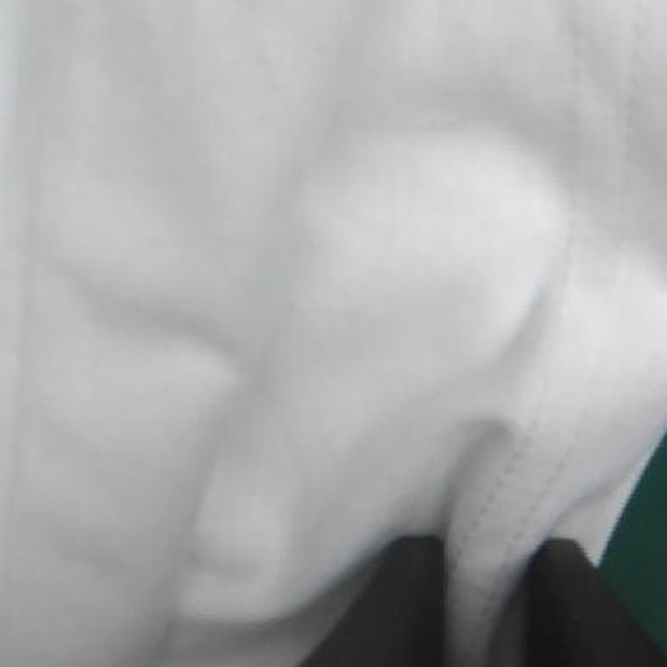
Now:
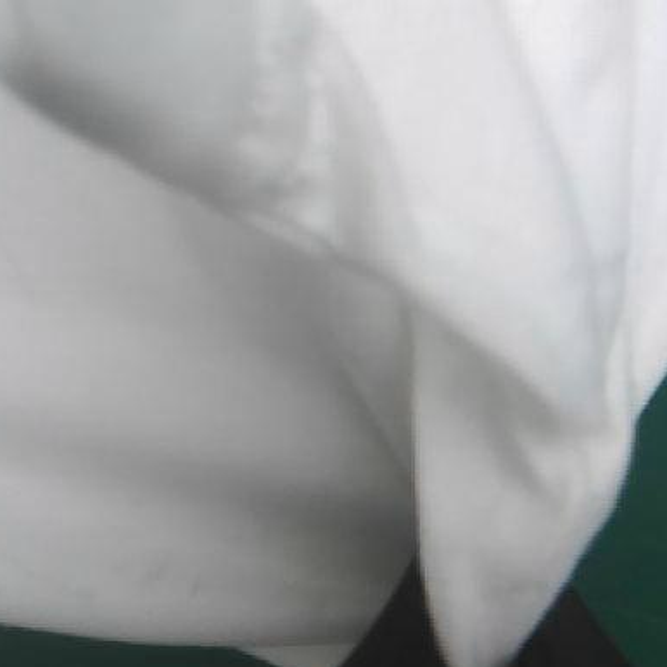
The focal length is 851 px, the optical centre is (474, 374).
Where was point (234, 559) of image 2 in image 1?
out of view
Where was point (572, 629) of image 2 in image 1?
on the gripper
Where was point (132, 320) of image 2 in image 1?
out of view
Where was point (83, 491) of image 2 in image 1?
out of view
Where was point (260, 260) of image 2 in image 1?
out of view
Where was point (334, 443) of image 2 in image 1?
out of view
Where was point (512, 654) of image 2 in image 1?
on the gripper
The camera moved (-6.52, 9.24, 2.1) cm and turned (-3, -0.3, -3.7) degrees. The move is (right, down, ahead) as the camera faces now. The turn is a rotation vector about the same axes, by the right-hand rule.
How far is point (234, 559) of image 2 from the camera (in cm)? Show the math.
In image 1: out of view, so can't triangulate
Depth ~ 13.5 cm
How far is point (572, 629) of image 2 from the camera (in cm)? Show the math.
In image 1: it moves with the camera, so can't triangulate
Depth ~ 9.2 cm
